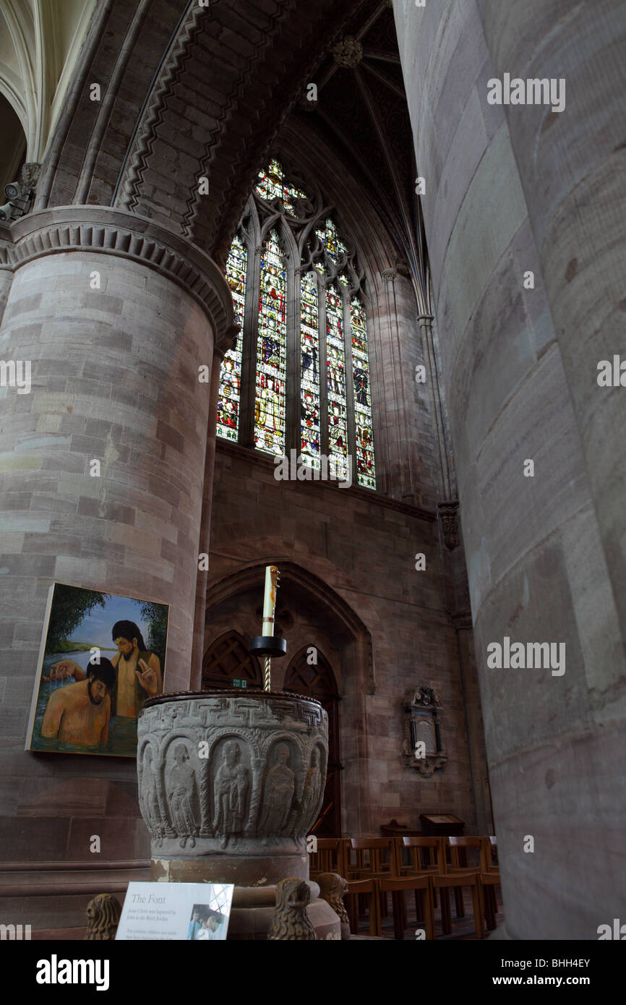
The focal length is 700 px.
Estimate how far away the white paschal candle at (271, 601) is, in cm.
331.8
